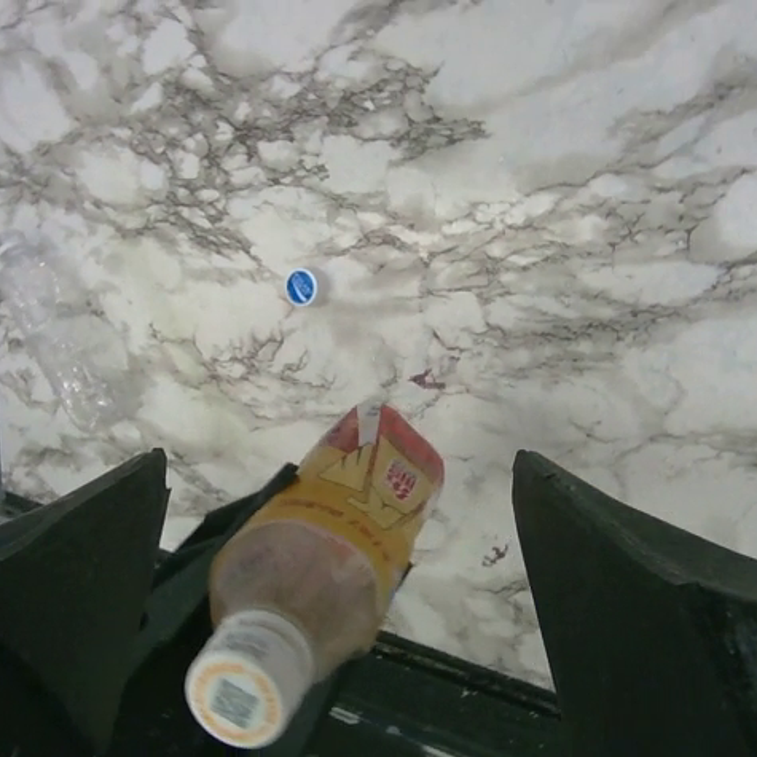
Question: With one ping from a sonar on the camera, would it pick up the echo off the capped bottle @ 341,542 after the one off the blue cap @ 302,286?
Answer: no

Question: In a camera coordinate system whose z axis points into the scene, would the blue cap @ 302,286 sit at a higher z than the capped bottle @ 341,542?
Answer: yes

Question: If the robot collected items in top-down order as shown in the photo, which of the blue cap @ 302,286 or the capped bottle @ 341,542 would be collected later?
Answer: the capped bottle

